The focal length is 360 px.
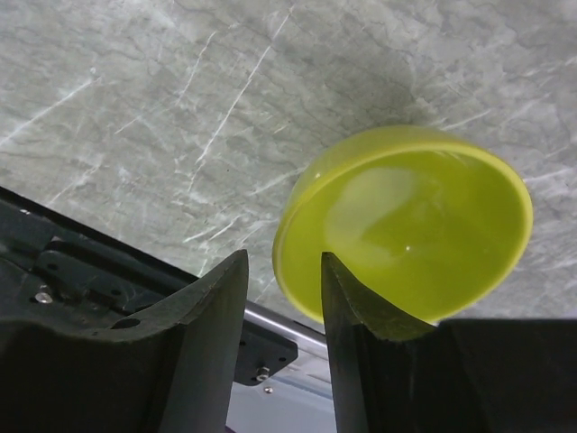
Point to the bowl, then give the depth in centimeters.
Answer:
(425, 225), 19.3 centimeters

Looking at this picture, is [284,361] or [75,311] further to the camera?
[284,361]

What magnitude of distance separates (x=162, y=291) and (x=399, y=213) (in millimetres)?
164

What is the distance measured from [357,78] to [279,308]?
0.177 meters

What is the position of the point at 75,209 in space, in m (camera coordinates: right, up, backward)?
(-0.128, 0.003, -0.204)

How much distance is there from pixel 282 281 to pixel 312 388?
0.762 feet

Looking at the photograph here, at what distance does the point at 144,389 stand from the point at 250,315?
22.2 cm

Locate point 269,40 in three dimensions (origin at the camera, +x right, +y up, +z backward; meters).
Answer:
(-0.011, 0.076, -0.153)

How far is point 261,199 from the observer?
0.206m

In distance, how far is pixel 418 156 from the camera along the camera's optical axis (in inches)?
6.88

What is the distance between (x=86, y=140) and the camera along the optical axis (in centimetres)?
17.8

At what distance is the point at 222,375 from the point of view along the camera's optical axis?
10.1cm

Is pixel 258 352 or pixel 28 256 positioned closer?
pixel 28 256

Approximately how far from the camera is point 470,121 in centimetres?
18.1

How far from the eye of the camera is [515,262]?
0.158m

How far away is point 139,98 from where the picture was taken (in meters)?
0.166

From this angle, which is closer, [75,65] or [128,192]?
[75,65]

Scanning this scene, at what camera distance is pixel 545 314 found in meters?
0.291
